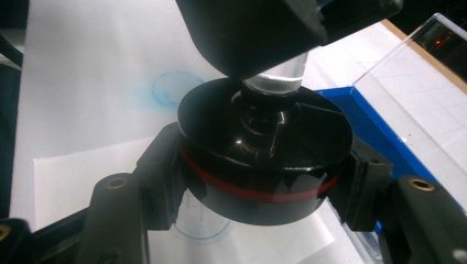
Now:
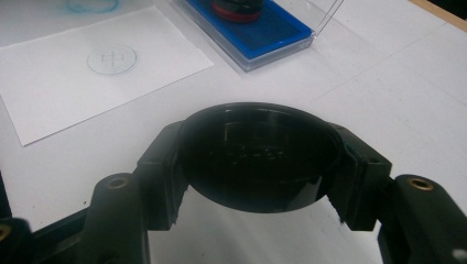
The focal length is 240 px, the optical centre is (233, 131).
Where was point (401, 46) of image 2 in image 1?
out of view
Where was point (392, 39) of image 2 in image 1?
out of view
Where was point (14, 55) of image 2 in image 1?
[75, 175]
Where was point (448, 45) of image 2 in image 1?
out of view
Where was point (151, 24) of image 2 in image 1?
hidden
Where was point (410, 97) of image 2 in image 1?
out of view
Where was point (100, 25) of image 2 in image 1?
hidden
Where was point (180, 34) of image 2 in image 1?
hidden
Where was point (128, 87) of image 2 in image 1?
out of view
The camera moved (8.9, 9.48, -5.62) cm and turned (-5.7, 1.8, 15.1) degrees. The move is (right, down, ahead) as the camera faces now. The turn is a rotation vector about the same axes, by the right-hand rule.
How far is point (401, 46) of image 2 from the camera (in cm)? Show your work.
Same point in image 1: out of view, so can't triangulate
Depth by eye ≈ 27.5 cm
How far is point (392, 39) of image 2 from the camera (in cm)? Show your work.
Same point in image 1: out of view, so can't triangulate
Depth by eye ≈ 28.2 cm
